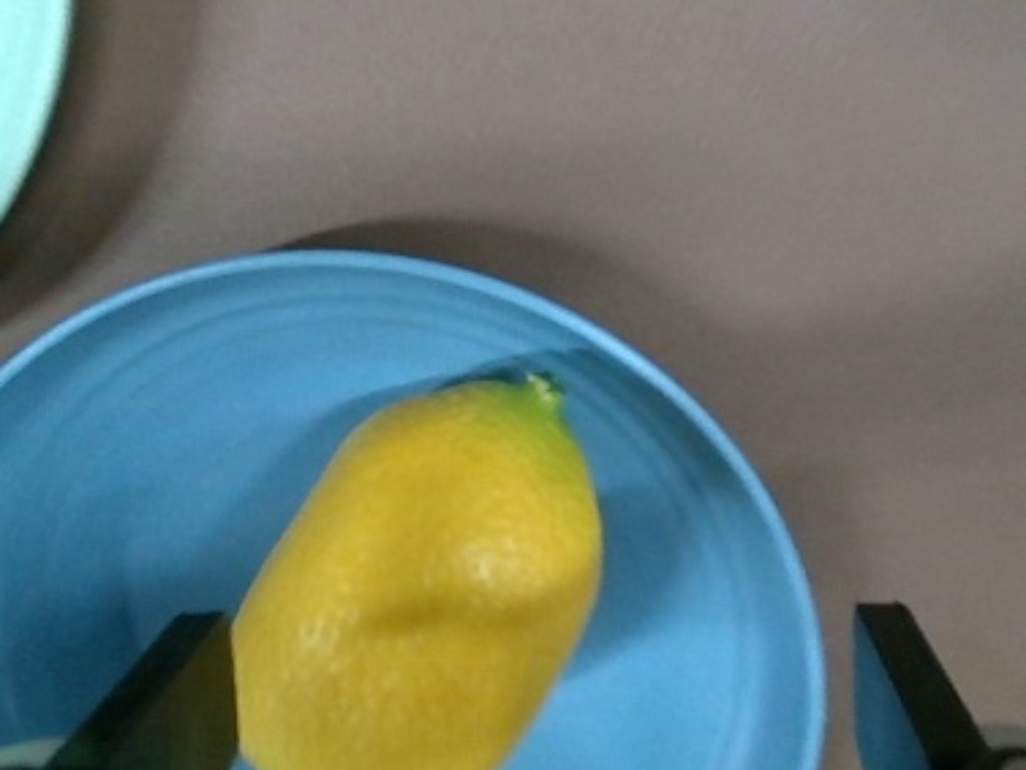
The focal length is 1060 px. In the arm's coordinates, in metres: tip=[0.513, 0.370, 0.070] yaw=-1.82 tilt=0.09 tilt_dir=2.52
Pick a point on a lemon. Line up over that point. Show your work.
Lemon: at (423, 602)
Where the gripper would land: (557, 550)
Error right in the image ≈ -0.022 m
Error up in the image ≈ -0.004 m
Image right, in the arm's axes = (cos(yaw), sin(yaw)) = (cos(-1.82), sin(-1.82)) = (-0.247, -0.969)
Image up, in the arm's axes = (-sin(yaw), cos(yaw)) = (0.969, -0.247)
Move = error right · image right + error up · image up = -0.022 · (-0.247, -0.969) + (-0.004) · (0.969, -0.247) = (0.002, 0.022) m
New position = tip + move = (0.513, 0.370) + (0.002, 0.022) = (0.515, 0.392) m
Length of the move = √(0.002² + 0.022²) = 0.022 m
Lined up already (within 0.02 m)? 0.022 ≥ 0.02, so no
